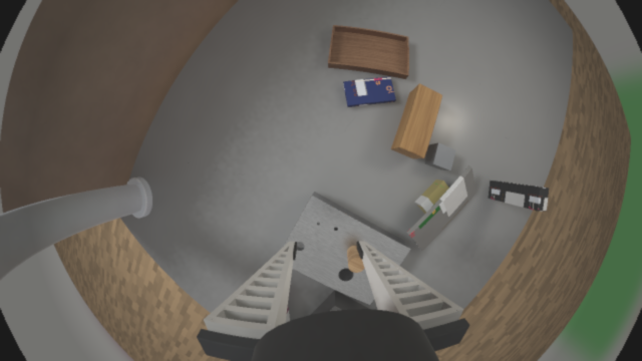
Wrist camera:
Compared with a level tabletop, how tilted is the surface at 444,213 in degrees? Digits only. 34
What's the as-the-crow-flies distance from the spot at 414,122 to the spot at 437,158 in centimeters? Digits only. 6.7
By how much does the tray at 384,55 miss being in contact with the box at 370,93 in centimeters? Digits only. 0.6
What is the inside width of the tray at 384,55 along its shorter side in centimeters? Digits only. 7.3
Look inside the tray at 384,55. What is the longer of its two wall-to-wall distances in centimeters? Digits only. 12.5
